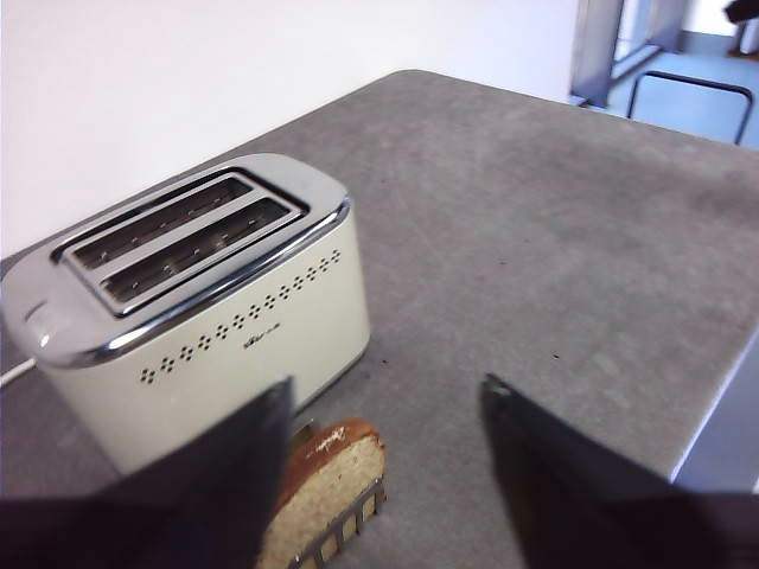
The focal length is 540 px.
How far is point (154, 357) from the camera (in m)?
0.343
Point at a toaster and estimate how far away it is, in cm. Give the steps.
Position in the image: (202, 302)
Edges: (43, 370), (358, 248)
Size in the image = √((358 − 43)² + (370 − 248)²) = 338 px
Actual size ≈ 23.3 cm
Distance from the camera = focal length × actual size ÷ size in the image = 540 × 23.3 ÷ 338 = 37.2 cm
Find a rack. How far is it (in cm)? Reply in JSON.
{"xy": [344, 534], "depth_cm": 39.2}
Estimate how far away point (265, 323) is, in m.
0.395
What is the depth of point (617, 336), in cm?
53.1
